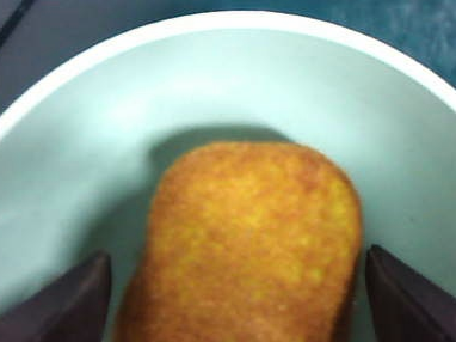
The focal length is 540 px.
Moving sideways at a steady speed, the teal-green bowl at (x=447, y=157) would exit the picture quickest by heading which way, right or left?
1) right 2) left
1)
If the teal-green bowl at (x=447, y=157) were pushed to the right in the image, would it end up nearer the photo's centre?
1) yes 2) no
2)
